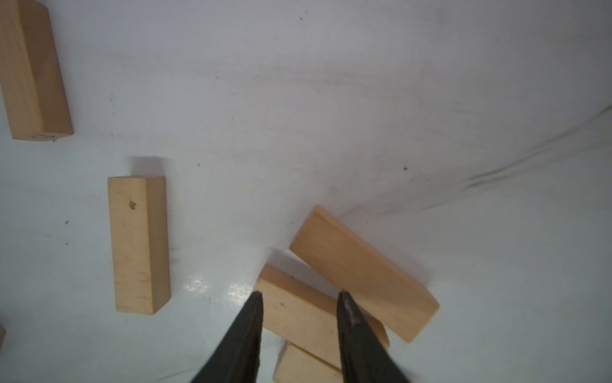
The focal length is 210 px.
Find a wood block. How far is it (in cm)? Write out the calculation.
Location: (137, 194)
Edges: (136, 176), (142, 313)
Apparent span = √((142 - 136)² + (313 - 176)²) = 137 px
Actual span ≈ 7.4 cm
Distance = focal length × actual span / apparent span = 210 × 7.4 / 137 = 11.3 cm
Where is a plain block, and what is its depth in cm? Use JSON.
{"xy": [300, 367], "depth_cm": 11.8}
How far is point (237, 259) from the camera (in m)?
0.13
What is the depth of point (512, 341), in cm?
11.4
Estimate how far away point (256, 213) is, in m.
0.13
